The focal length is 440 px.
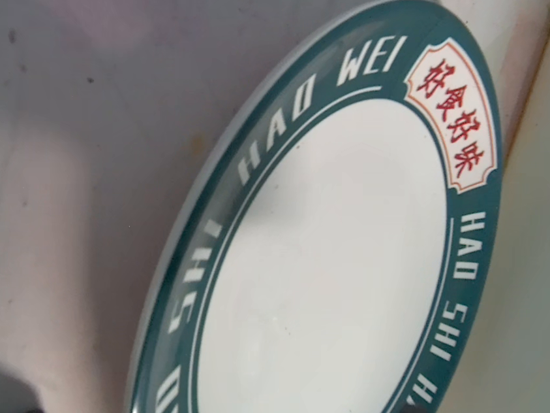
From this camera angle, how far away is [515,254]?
23.1 centimetres

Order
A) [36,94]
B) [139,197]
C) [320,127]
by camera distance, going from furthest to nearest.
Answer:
1. [320,127]
2. [139,197]
3. [36,94]

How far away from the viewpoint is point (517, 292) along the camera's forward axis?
22.7cm

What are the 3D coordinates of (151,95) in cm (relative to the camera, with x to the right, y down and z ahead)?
(-2.8, -2.3, 9.3)

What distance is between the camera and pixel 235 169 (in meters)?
0.10

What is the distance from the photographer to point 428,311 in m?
0.21

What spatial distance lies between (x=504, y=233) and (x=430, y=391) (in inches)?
3.22

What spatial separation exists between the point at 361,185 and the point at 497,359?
0.423 ft

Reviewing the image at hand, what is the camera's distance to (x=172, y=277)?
86 mm

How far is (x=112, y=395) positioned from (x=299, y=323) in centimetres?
6.3

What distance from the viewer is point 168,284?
0.284ft

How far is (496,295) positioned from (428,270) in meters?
0.06

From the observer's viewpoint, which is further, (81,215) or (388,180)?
(388,180)

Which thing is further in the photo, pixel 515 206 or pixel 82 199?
pixel 515 206

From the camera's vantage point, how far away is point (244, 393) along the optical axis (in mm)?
135

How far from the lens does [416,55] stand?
142 millimetres

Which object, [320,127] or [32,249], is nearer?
[32,249]

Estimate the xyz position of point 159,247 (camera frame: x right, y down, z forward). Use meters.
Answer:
(-0.029, 0.009, 0.105)

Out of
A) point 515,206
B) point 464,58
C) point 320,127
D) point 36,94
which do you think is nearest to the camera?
point 36,94

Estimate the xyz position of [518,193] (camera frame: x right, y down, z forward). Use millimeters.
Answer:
(119, -7, 237)

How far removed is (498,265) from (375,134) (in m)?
0.12

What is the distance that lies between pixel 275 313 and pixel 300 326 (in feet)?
0.05

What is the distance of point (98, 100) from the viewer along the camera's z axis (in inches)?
3.32
